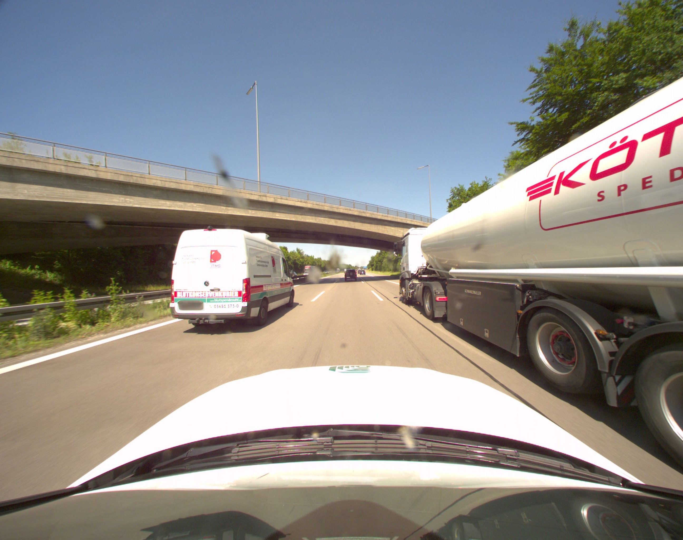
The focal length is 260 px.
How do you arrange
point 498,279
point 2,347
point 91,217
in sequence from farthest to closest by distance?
point 91,217 > point 2,347 > point 498,279

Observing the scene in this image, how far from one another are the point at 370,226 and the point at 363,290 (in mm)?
14373

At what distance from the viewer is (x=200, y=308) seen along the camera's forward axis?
14.9 ft

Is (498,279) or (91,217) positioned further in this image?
(91,217)

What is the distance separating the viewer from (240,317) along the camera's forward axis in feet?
19.0

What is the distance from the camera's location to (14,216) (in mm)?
15638

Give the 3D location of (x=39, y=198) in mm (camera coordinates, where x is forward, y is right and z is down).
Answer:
(14148, -17002, -3833)

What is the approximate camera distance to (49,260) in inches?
1114

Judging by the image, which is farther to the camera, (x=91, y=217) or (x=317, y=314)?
(x=91, y=217)

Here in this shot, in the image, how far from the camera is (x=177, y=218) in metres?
20.6

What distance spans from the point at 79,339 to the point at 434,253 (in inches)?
376

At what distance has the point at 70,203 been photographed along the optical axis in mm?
14983

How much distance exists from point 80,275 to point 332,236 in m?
30.6

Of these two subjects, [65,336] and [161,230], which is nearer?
[65,336]

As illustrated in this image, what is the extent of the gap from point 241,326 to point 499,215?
18.3 feet

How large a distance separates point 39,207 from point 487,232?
2316 cm

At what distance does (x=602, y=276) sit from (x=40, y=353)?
353 inches

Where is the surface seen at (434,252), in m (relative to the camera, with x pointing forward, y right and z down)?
(8.18, 2.83, -0.51)

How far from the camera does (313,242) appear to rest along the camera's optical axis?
4183cm

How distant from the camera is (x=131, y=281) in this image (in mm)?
34773

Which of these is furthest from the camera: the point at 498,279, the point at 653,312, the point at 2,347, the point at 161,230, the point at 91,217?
the point at 161,230

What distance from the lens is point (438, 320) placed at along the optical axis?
6.91m

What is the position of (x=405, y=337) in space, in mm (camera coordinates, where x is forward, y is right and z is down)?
(5732, 1336, 1532)
